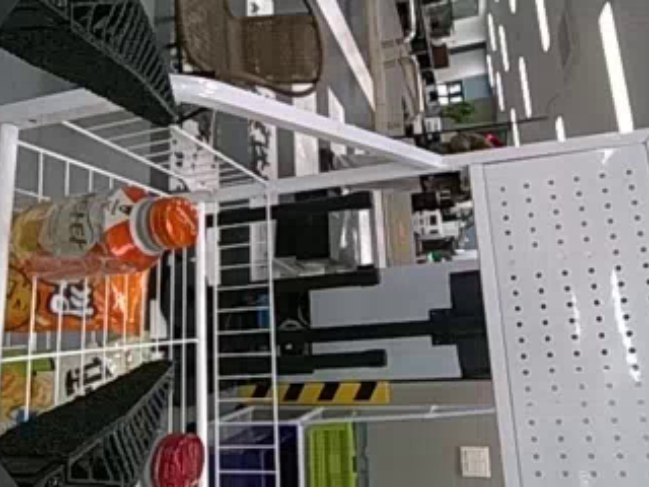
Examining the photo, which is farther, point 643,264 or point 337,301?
point 337,301

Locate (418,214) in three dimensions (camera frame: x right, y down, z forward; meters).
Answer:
(1.884, -0.584, 8.631)

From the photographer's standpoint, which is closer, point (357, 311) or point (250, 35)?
point (250, 35)

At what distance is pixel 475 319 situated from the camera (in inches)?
50.26

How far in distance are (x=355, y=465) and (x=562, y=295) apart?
1557mm

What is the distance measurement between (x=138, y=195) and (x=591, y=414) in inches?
17.52

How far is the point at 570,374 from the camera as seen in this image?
1.356 feet

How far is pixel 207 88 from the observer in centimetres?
32.2

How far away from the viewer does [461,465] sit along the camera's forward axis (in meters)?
1.877

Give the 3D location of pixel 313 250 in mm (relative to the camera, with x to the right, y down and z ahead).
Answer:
(-50, 35, 2187)

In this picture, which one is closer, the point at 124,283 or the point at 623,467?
the point at 623,467

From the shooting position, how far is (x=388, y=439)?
2007 millimetres

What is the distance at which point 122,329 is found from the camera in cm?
58.3

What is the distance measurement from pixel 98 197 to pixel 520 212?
39.0 centimetres

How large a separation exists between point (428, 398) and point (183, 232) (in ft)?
6.212

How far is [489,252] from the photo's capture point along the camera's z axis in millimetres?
454

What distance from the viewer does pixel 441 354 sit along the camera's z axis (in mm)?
1973

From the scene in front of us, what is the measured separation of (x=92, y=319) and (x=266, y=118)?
38.4cm

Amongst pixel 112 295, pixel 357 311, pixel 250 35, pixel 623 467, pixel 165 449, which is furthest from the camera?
pixel 357 311

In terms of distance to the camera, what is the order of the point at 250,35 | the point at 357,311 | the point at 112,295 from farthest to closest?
the point at 357,311, the point at 250,35, the point at 112,295

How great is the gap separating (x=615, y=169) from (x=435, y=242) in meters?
8.299

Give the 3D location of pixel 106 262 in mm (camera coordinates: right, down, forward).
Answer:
(-154, 14, 321)

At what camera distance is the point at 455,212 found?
8.417 m
